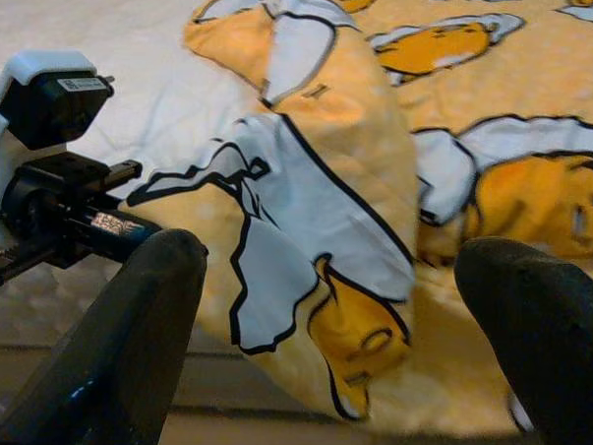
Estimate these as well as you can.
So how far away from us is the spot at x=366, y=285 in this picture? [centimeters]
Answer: 33.7 cm
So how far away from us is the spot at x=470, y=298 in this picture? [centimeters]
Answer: 9.6 cm
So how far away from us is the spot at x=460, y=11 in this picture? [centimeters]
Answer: 53.4 cm
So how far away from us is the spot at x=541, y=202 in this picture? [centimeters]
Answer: 34.2 cm
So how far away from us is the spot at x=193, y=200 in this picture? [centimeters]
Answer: 24.3 cm
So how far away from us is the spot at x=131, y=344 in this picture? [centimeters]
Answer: 6.3 cm
